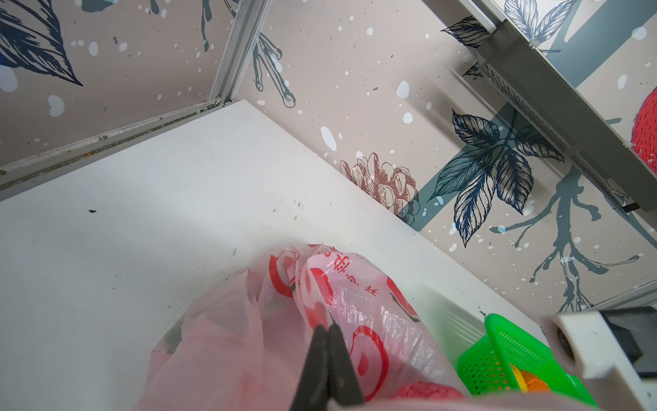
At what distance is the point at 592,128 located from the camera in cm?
36.7

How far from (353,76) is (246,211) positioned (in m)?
0.384

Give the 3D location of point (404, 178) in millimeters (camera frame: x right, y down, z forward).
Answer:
(205, -69, 640)

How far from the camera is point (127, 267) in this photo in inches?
8.98

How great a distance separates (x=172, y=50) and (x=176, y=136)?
5.39 inches

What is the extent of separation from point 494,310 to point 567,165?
0.386 m

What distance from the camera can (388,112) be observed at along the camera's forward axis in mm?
566

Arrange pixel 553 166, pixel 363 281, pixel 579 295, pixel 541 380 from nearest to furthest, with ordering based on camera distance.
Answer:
pixel 363 281 → pixel 541 380 → pixel 553 166 → pixel 579 295

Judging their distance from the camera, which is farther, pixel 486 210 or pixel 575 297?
pixel 575 297

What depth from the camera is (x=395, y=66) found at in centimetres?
51.7

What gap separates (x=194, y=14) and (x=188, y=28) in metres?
0.023

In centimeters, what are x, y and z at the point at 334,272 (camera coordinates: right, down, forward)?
(0.6, 6.2, 23.6)

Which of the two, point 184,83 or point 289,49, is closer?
point 184,83

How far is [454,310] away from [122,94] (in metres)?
0.724

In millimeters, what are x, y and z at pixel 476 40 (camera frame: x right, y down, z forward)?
(298, -310, 471)

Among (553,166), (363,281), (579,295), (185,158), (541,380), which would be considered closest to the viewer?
(363,281)

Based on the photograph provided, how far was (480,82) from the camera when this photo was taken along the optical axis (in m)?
0.510

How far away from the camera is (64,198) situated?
232mm

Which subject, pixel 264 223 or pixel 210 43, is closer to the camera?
pixel 264 223

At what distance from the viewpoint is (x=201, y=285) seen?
0.848 ft

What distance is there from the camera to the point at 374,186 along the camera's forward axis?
66.2 cm

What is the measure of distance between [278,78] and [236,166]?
27.1 centimetres

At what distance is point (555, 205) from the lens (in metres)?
0.614
